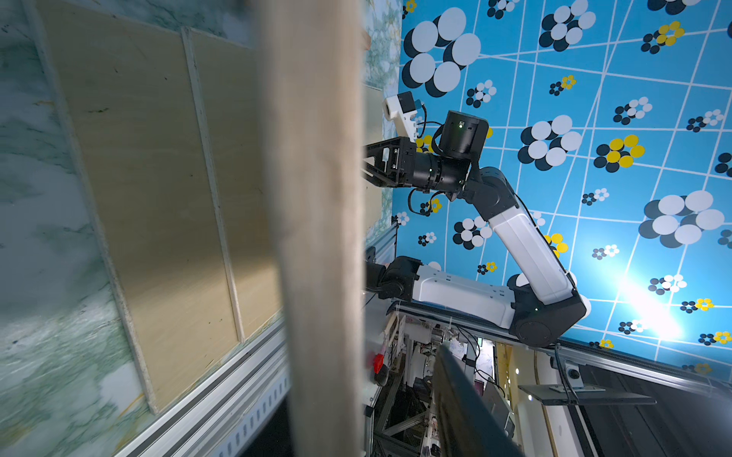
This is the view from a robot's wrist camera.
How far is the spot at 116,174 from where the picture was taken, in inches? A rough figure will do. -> Approx. 7 inches.
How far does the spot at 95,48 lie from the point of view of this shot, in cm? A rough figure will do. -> Approx. 17 centimetres.
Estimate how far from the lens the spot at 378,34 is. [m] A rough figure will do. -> Approx. 0.59 metres.
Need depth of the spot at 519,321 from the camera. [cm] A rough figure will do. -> Approx. 45 centimetres.
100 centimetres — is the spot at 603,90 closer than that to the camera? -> Yes.
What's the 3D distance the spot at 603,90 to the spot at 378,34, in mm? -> Approx. 567 millimetres.
